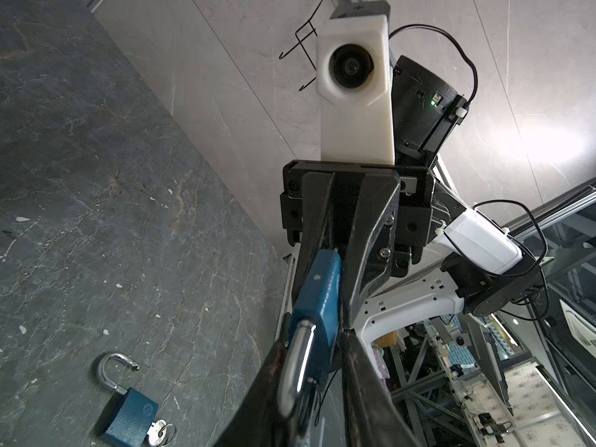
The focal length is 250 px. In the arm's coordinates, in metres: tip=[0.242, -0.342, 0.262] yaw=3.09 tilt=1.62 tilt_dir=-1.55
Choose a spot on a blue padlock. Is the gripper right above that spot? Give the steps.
Blue padlock: at (132, 416)
Going straight down, the gripper lands at: (314, 356)
Offset right in the picture ≈ 0.031 m, after correcting for the viewing angle (in raw pixels, the point is left of the landing spot)
Offset up in the picture ≈ 0.084 m, after correcting for the viewing angle (in raw pixels, the point is below the landing spot)
Picture right, in the arm's axes = (cos(yaw), sin(yaw)) = (cos(3.09), sin(3.09)) = (-0.999, 0.052)
Picture up, in the arm's axes = (-sin(yaw), cos(yaw)) = (-0.052, -0.999)
Move = offset right × picture right + offset up × picture up = 0.031 × (-0.999, 0.052) + 0.084 × (-0.052, -0.999) = (-0.035, -0.082) m
Goal = tip + move = (0.242, -0.342) + (-0.035, -0.082) = (0.207, -0.424) m
Distance to move = √((-0.035)² + (-0.082)²) = 0.089 m
Lined up (within 0.02 m)? 0.089 ≥ 0.02, so no
